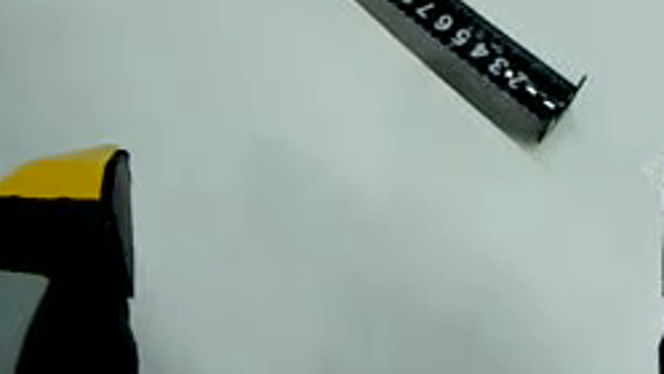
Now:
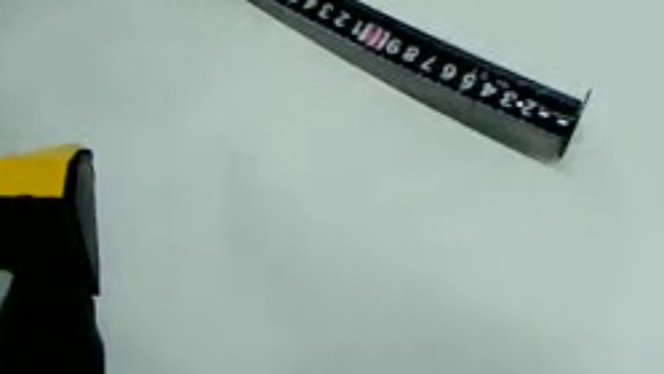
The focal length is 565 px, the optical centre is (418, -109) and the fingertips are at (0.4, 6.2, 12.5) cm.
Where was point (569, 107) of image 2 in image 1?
[560, 89]
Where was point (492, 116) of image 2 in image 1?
[476, 81]
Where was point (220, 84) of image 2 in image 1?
out of view
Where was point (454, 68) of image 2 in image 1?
[451, 20]
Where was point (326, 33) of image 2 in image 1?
out of view
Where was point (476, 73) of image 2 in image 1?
[471, 30]
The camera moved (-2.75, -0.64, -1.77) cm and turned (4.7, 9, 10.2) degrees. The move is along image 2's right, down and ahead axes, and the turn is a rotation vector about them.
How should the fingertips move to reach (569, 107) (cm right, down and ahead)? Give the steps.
In image 1: (560, 89)
Lens distortion: large, but it has little effect on this depth
Without the rotation = (560, 89) rotated by (-4.7, -9, -10.2) degrees = (508, 114)
Disparity in x = 508 − 569 = -61 px
Pixels from centre = 508 − 418 = 90 px
Depth = (focal length × move right − pixels from centre × move ahead) ÷ disparity = (565 × (-2.75) − 90 × (-1.77)) ÷ (-61) = (-1553.75 − (-159.3)) ÷ (-61) = -1394.45 ÷ (-61) = 22.9 cm
Right of the camera ≈ 6.6 cm
Down from the camera ≈ 9.4 cm
Offset = (right, down, depth) − fingertips = (6.6, 9.4, 22.9) − (0.4, 6.2, 12.5) = (6.2, 3.2, 10.4) cm
Between the fingers? no
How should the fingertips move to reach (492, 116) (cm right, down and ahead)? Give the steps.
In image 1: (476, 81)
Lens distortion: large, but it has little effect on this depth
Without the rotation = (476, 81) rotated by (-4.7, -9, -10.2) degrees = (426, 126)
Disparity in x = 426 − 492 = -66 px
Pixels from centre = 426 − 418 = 8 px
Depth = (focal length × move right − pixels from centre × move ahead) ÷ disparity = (565 × (-2.75) − 8 × (-1.77)) ÷ (-66) = (-1553.75 − (-14.16)) ÷ (-66) = -1539.59 ÷ (-66) = 23.3 cm
Right of the camera ≈ 3.2 cm
Down from the camera ≈ 9.9 cm
Offset = (right, down, depth) − fingertips = (3.2, 9.9, 23.3) − (0.4, 6.2, 12.5) = (2.8, 3.7, 10.8) cm
Between the fingers? no
